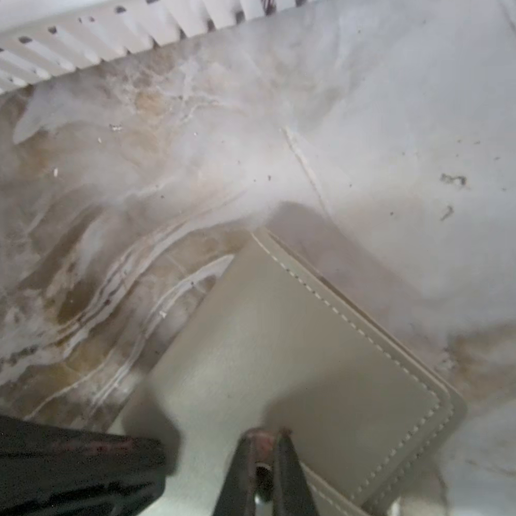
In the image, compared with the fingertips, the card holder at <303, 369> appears higher.
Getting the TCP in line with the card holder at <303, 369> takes 1.0 cm right and 1.7 cm up.
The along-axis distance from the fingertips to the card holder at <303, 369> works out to 1.3 cm.
